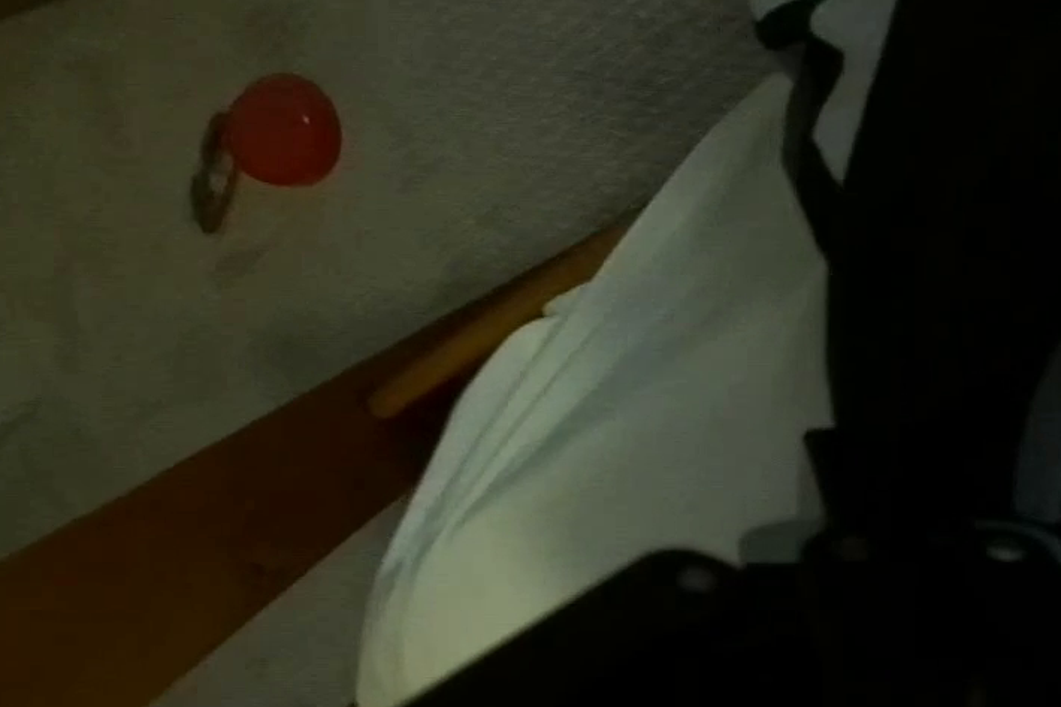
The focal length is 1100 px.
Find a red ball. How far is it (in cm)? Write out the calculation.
Location: (283, 123)
Opposite edges: (223, 129), (339, 129)
Apparent size = 339 − 223 = 116 px
True size ≈ 11.7 cm
Distance = focal length × true size ÷ apparent size = 1100 × 11.7 ÷ 116 = 110.9 cm
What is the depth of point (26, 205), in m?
1.301
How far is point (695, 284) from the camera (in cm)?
42.3
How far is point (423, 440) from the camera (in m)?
0.637
